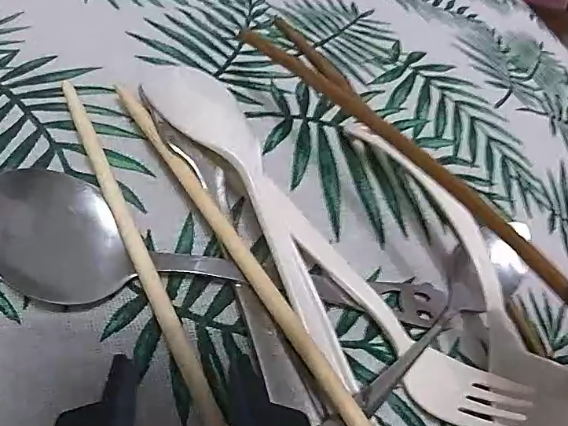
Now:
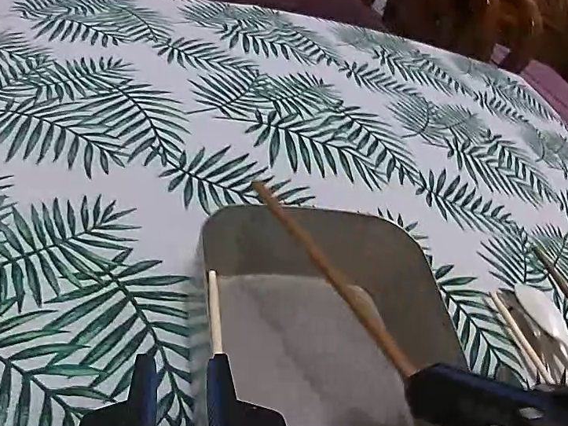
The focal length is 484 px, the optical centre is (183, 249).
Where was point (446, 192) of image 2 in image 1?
out of view
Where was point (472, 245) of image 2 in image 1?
[124, 25]
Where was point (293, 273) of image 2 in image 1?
out of view
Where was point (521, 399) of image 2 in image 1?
moved
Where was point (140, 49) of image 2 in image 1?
out of view
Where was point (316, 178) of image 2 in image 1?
out of view
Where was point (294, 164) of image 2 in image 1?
out of view
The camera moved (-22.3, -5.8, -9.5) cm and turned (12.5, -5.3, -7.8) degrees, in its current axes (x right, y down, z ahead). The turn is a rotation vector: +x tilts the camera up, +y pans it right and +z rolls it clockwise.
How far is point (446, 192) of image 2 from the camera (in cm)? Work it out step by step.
Match in image 1: out of view, so can't triangulate
Estimated depth ≈ 37.4 cm
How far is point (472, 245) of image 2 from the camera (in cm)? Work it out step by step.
Match in image 1: (124, 25)
Lens distortion: too large to triangulate
Estimated depth ≈ 33.1 cm
